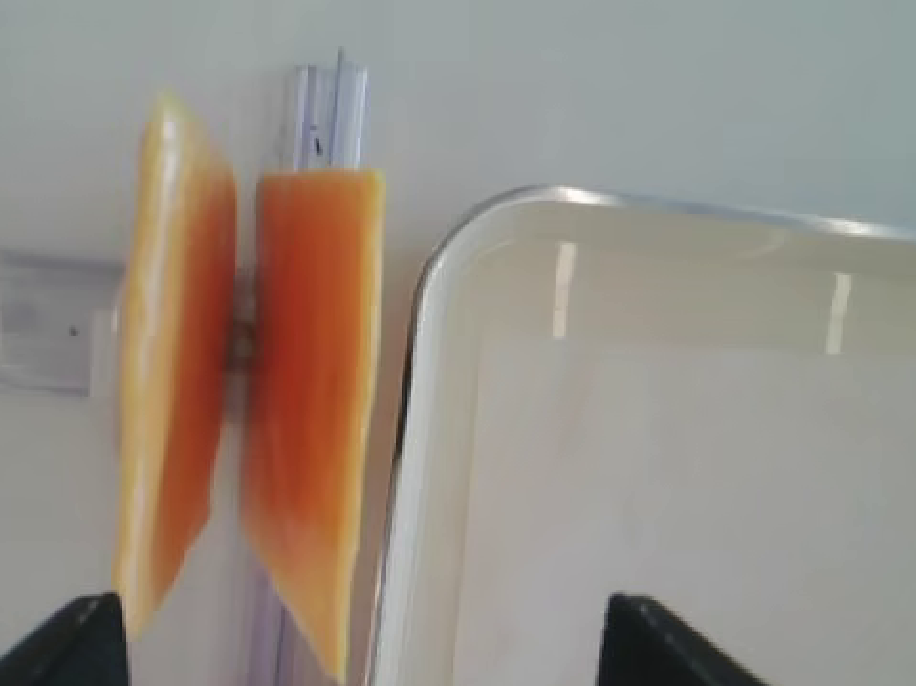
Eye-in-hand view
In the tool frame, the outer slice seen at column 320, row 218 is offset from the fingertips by 7 millimeters to the left, 42 millimeters up and 66 millimeters forward.
